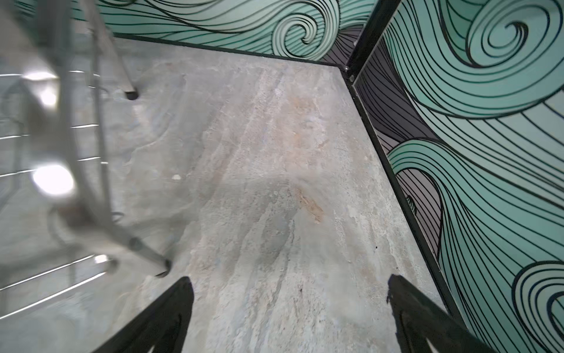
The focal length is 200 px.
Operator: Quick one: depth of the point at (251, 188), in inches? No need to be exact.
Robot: 10 inches.
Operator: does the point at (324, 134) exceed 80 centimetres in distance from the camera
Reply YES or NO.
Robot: NO.
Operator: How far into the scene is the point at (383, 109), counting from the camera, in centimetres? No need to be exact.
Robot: 43 centimetres.
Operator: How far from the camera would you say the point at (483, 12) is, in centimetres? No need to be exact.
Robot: 26 centimetres.
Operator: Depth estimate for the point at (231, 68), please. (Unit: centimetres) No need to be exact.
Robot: 36 centimetres.
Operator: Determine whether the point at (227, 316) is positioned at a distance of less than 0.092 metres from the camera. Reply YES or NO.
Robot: NO.
